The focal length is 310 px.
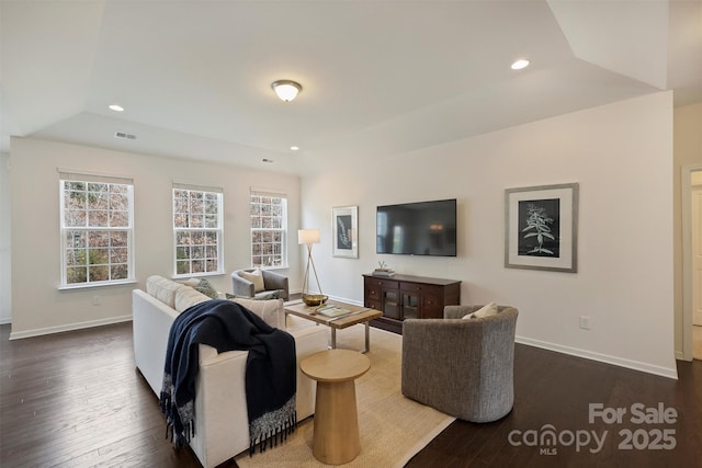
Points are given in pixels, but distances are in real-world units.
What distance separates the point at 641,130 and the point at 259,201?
5954 millimetres

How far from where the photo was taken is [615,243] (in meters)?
3.20

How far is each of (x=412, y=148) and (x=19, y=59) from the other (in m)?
4.40

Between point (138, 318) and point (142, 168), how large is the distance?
119 inches

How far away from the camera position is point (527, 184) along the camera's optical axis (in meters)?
3.77

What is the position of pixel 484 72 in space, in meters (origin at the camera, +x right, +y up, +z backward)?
(1.23, 1.49, -2.87)

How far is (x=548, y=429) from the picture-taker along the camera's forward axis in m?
2.18

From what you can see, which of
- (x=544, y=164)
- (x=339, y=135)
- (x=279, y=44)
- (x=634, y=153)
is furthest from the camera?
(x=339, y=135)

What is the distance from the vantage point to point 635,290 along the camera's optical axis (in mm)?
3107

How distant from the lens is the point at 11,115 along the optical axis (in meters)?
3.55

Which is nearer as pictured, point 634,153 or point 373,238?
point 634,153

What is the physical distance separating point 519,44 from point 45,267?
20.4 ft

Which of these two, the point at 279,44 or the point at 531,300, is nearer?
the point at 279,44

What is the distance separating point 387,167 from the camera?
5320 millimetres

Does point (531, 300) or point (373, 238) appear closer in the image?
point (531, 300)

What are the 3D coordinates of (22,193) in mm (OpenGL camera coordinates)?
(-4402, 544, -4152)

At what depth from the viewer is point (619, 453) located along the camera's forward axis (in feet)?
6.46

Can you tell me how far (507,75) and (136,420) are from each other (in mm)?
4271

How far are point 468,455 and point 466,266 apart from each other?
107 inches

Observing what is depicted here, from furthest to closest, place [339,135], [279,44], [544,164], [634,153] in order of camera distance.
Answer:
[339,135]
[544,164]
[634,153]
[279,44]

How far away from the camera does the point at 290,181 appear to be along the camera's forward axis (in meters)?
6.98

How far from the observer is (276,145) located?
525 centimetres

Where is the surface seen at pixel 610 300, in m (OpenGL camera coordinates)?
(2.71, -0.70, -3.24)
